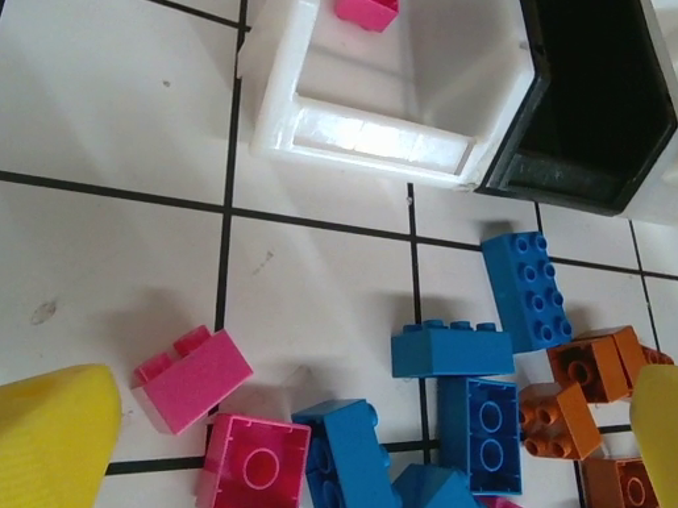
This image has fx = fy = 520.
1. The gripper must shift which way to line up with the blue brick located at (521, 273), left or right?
Right
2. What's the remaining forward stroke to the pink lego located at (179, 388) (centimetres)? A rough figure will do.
5 centimetres
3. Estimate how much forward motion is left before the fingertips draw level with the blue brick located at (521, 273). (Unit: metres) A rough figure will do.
0.16 metres
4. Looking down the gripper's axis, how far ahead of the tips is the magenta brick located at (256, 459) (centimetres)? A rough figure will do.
5 centimetres
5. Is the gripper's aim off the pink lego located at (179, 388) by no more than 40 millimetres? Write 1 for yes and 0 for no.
0
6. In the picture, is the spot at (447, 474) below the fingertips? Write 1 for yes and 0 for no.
1
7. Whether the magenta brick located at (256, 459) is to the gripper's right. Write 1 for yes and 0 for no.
0
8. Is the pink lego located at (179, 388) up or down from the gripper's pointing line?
Down
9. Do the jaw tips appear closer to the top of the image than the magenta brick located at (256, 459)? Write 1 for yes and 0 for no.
1
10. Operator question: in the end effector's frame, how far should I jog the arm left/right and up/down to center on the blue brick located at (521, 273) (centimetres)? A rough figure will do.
8 centimetres to the right, 9 centimetres down
